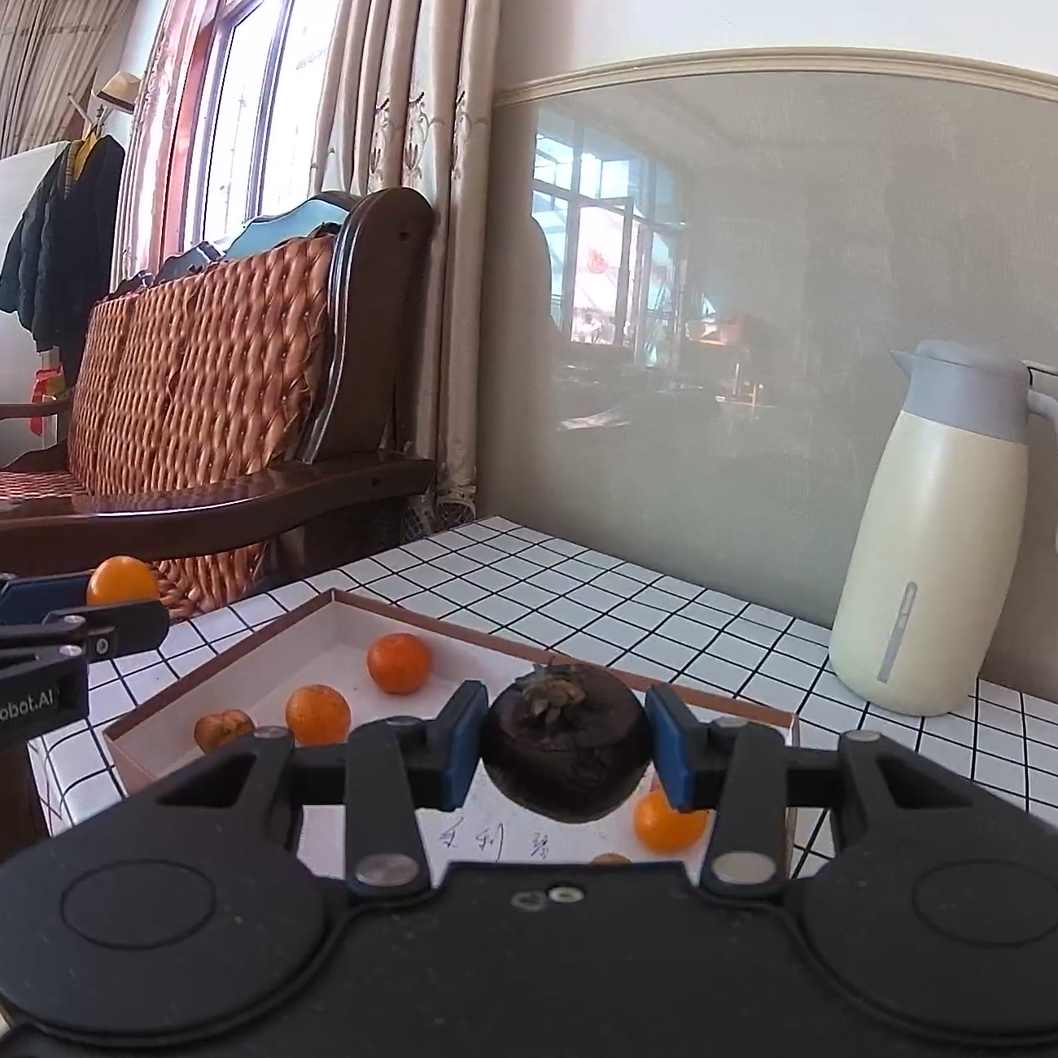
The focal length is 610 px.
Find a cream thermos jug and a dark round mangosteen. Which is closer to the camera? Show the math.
Cream thermos jug: pixel (937, 545), depth ≈ 36.6 cm
Dark round mangosteen: pixel (566, 736), depth ≈ 11.8 cm
Depths: 11.8 < 36.6
Answer: dark round mangosteen
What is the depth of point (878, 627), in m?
0.403
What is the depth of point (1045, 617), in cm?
43.1
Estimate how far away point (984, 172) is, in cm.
36.4
